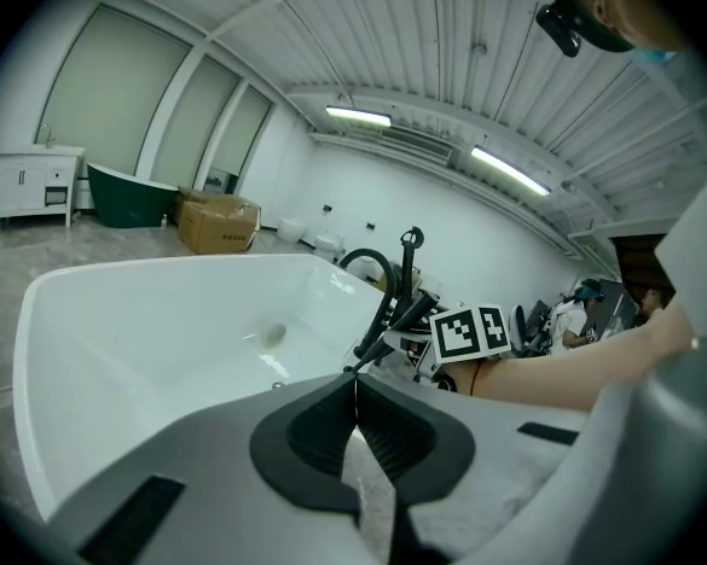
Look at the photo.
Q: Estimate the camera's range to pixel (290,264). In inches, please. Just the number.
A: 42.8
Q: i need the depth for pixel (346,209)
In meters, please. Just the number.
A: 3.941
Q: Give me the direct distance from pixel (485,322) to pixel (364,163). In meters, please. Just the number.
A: 4.416
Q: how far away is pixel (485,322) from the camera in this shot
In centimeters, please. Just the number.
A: 19.1
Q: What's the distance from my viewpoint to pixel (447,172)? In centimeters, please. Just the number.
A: 278.8
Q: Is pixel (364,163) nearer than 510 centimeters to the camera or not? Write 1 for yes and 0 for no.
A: 1
